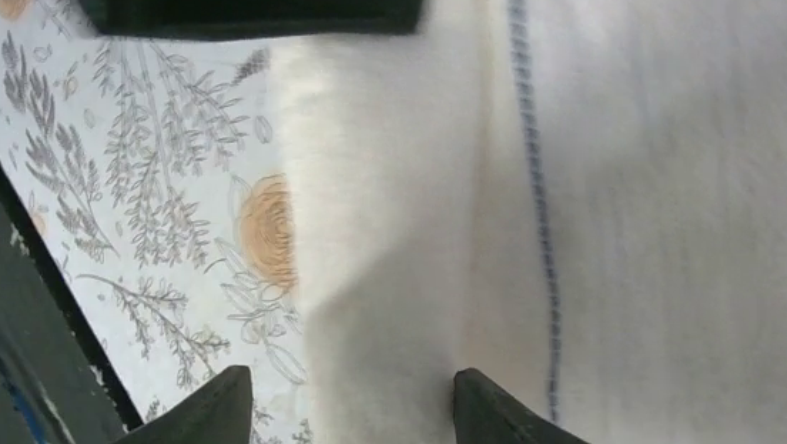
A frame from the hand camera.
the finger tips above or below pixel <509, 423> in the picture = above
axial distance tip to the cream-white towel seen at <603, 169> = 5cm
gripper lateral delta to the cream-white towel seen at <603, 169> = 7cm right
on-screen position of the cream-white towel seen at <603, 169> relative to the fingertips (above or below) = above
